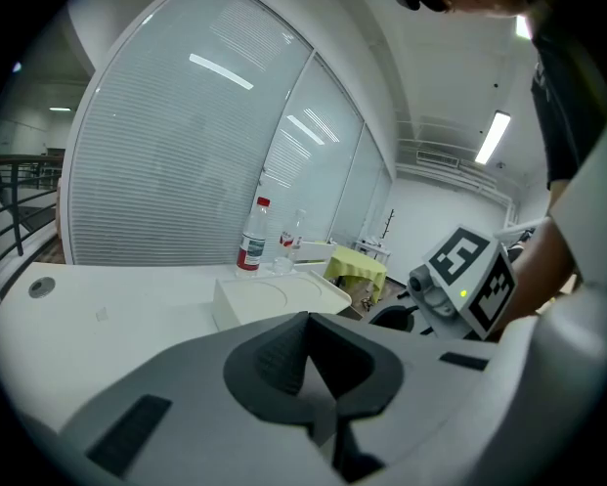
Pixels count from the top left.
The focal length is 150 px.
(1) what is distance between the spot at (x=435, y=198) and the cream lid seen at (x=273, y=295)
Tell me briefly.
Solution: Roughly 403 centimetres.
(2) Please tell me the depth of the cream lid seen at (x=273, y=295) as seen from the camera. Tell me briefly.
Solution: Approximately 26 centimetres.
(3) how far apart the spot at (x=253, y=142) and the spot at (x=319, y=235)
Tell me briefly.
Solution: ~117 centimetres
